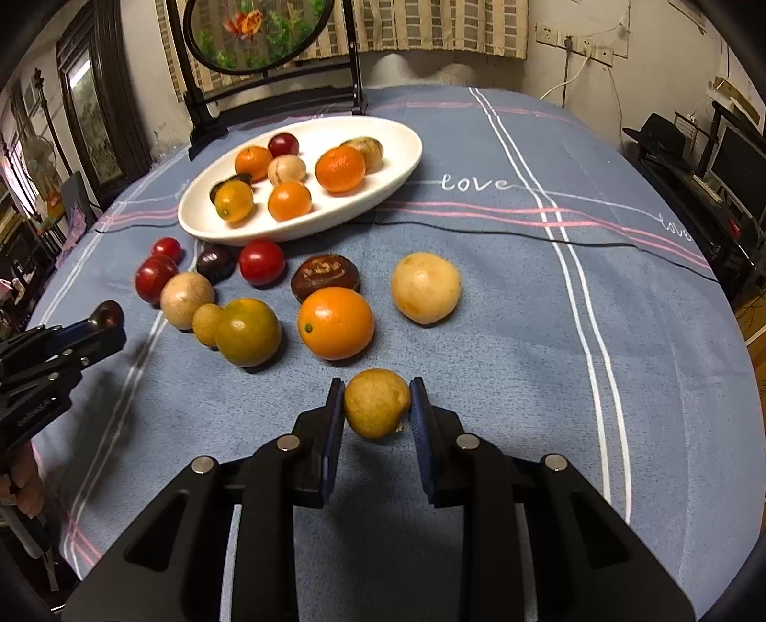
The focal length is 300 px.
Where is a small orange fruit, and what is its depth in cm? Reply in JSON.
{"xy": [336, 320], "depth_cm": 13.5}
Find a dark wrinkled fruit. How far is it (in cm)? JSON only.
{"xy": [320, 271], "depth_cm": 17.3}
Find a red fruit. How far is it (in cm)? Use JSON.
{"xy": [262, 260], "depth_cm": 18.4}
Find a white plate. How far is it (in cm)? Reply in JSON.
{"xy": [317, 135], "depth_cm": 33.0}
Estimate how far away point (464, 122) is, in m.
0.347
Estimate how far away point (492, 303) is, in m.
0.168
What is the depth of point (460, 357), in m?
0.150
